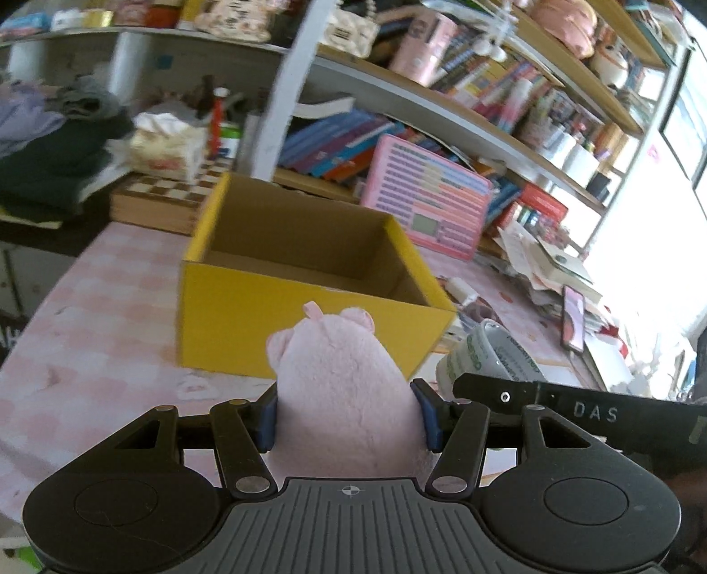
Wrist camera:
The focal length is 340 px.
The depth of the spot at (217,167) is 582 mm.
The depth of the spot at (638,268) is 1340 mm.
The depth of the spot at (360,444) is 99 mm.
The depth of the spot at (454,76) is 646 mm.
The depth of the spot at (133,211) is 407 mm.
The depth of the spot at (200,63) is 700 mm.
